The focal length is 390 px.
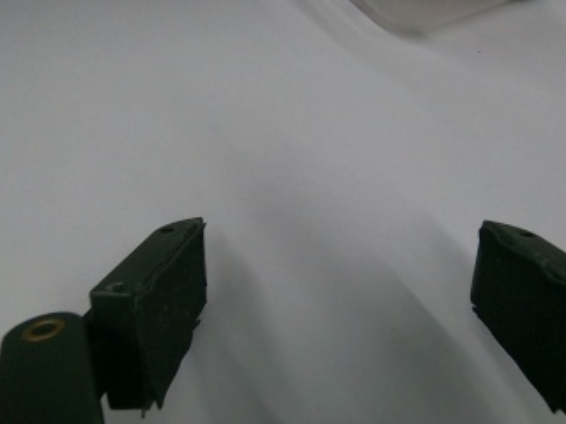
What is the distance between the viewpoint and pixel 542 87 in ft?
0.59

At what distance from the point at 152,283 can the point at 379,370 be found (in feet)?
0.22

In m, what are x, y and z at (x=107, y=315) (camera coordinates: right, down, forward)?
(-0.028, 0.017, 0.063)

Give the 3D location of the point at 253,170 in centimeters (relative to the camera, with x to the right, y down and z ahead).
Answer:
(-1.0, -1.4, 13.3)

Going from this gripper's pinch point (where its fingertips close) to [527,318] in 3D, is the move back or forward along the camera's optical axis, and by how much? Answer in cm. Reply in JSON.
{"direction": "back", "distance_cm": 3.7}

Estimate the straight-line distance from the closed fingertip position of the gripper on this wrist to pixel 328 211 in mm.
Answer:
18

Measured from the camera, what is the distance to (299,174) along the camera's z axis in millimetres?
134

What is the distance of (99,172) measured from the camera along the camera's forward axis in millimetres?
126

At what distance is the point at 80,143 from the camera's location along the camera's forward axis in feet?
0.43

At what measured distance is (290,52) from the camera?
169 mm

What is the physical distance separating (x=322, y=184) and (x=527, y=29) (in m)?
0.17

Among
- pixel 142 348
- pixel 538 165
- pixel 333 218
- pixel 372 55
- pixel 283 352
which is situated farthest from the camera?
pixel 372 55

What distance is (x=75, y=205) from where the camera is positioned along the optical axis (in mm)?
118

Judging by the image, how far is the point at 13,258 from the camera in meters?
0.11

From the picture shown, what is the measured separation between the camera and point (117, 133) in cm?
13.5

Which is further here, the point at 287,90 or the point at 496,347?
the point at 287,90

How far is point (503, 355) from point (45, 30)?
0.666 feet

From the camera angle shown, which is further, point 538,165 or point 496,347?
point 538,165

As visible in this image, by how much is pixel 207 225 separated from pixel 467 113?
0.12 metres

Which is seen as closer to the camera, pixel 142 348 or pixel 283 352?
pixel 142 348

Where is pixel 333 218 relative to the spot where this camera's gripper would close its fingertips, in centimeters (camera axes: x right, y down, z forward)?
(0.2, -0.7, 1.4)

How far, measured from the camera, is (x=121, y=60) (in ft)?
0.51

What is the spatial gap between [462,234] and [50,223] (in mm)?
130

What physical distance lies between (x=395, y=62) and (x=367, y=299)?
116mm

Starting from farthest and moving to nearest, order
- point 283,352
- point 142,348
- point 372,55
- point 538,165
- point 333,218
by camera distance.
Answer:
point 372,55 → point 538,165 → point 333,218 → point 283,352 → point 142,348

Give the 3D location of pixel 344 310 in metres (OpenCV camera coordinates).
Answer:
(0.018, 0.028, 0.110)

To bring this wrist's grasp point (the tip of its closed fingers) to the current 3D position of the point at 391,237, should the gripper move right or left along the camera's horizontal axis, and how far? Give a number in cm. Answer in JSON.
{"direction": "right", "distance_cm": 2.1}
